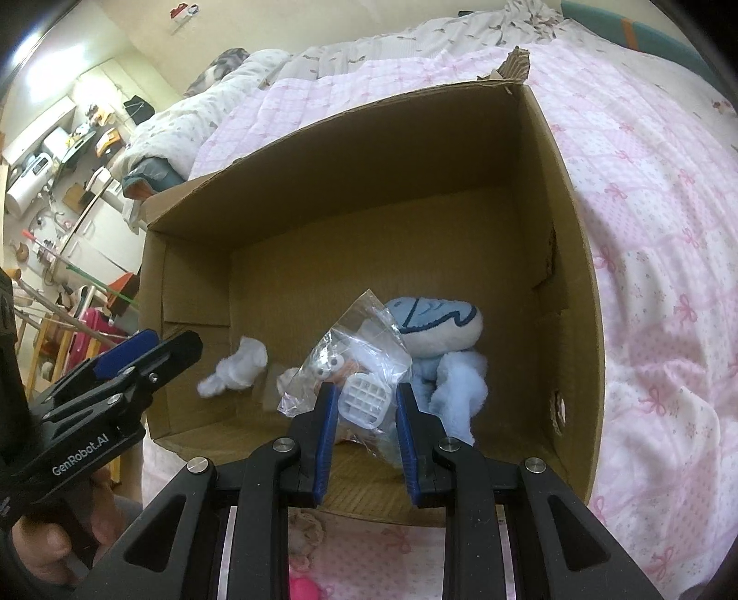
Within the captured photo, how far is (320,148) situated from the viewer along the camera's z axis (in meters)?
0.131

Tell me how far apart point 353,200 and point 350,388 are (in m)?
0.139

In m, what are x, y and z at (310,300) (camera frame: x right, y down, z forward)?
(-0.046, -0.015, 0.227)

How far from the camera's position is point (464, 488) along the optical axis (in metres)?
0.058

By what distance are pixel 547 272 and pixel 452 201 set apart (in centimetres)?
9.2

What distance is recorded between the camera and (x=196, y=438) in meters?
0.184

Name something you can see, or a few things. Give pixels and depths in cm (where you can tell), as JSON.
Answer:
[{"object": "box", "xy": [351, 194], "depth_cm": 18.8}, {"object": "clear plastic bag", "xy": [355, 356]}, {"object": "plush", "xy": [443, 333], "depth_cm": 14.4}]

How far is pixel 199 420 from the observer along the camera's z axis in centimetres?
21.3

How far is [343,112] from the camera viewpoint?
106 mm

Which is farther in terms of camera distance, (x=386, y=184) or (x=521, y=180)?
(x=386, y=184)

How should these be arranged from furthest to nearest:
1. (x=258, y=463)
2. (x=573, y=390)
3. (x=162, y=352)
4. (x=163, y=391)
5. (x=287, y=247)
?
1. (x=287, y=247)
2. (x=163, y=391)
3. (x=162, y=352)
4. (x=573, y=390)
5. (x=258, y=463)

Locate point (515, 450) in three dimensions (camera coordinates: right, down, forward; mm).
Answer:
(87, 76, 137)

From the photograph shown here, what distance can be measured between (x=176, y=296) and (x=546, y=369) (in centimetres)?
28.3

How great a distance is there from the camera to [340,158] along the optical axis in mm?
142

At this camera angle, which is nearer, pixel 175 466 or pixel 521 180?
pixel 521 180

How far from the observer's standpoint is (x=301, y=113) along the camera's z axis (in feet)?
1.766

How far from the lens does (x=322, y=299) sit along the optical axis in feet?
0.732

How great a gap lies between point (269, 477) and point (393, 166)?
167 millimetres
